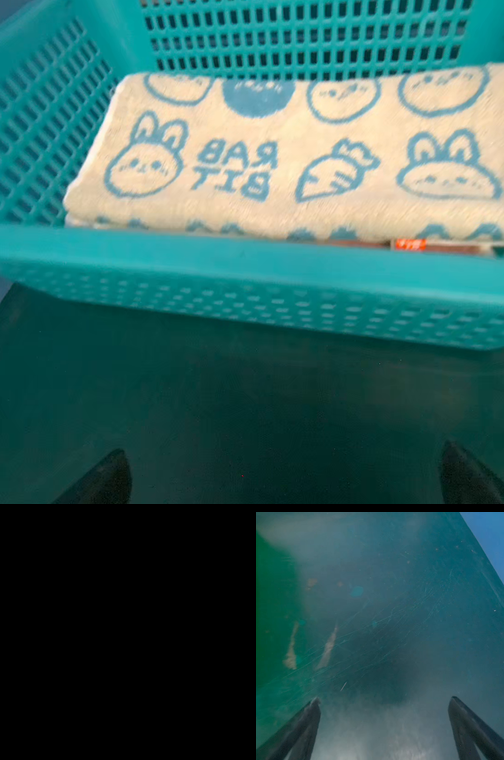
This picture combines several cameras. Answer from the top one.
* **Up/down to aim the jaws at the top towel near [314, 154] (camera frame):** up
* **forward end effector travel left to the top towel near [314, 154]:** 13.3 cm
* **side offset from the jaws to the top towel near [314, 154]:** 2.1 cm right
